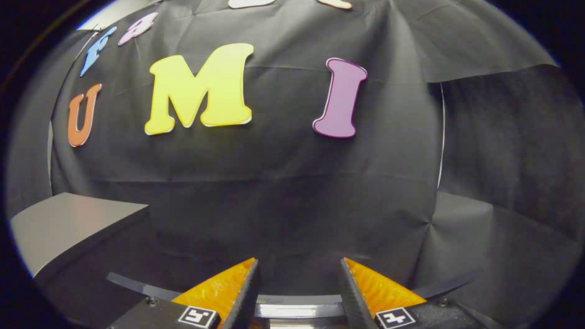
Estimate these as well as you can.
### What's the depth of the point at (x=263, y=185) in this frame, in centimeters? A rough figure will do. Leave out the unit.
55

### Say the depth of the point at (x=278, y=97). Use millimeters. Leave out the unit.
523

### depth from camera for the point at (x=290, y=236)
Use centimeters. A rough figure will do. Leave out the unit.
57

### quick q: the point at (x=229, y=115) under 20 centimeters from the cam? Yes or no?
no

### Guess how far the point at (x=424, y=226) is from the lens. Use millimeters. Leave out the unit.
506

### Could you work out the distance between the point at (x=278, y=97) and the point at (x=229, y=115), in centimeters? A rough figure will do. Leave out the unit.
15

